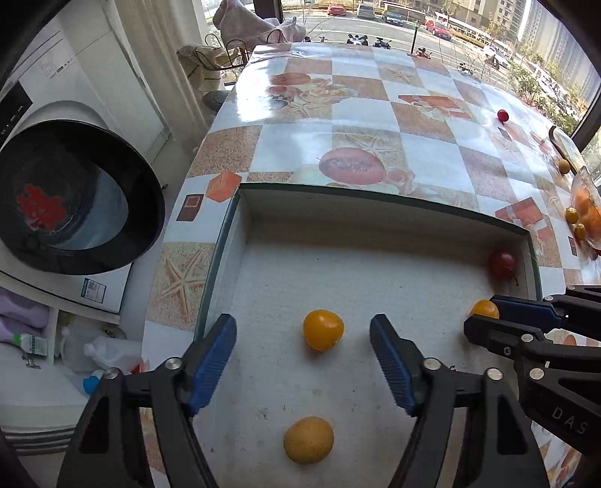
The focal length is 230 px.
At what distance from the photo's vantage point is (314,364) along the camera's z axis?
12.2 centimetres

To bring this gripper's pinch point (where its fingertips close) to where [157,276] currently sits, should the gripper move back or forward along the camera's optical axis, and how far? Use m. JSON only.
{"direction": "forward", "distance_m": 0.021}

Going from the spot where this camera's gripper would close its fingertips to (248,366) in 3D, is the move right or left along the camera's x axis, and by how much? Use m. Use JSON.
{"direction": "left", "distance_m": 0.032}

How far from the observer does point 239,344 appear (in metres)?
0.13

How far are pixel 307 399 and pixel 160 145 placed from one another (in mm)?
1363

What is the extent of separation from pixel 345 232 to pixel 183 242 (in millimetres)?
119

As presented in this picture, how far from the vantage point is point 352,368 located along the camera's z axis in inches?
4.70

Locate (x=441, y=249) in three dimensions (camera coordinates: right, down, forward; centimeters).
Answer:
(9.7, -0.5, 14.2)

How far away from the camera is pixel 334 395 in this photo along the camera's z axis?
114mm

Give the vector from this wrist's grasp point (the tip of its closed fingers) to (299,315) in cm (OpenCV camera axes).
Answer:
(-0.2, 0.0, 0.3)

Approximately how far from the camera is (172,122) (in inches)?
30.47

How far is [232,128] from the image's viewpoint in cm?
20.2

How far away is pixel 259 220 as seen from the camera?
0.503 ft

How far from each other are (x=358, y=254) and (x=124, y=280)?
91.1 centimetres

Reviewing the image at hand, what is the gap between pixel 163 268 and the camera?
15.3 cm

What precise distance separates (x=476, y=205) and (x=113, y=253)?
73.7cm

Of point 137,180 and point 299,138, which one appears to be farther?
point 137,180

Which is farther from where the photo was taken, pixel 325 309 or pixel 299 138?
pixel 299 138

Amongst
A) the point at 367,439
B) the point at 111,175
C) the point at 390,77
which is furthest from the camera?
the point at 111,175

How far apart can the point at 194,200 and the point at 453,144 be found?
0.841 ft

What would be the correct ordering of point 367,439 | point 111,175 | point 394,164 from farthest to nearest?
point 111,175 > point 394,164 > point 367,439

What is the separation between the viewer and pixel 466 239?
0.444 feet

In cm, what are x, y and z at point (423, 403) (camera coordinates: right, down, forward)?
(4.0, 4.8, 5.7)

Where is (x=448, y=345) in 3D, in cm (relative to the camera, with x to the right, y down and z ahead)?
(9.3, 5.7, 11.9)

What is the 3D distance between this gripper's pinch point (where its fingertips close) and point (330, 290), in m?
0.02

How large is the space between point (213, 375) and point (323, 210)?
0.11 m

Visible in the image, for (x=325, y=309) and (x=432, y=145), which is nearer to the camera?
(x=325, y=309)
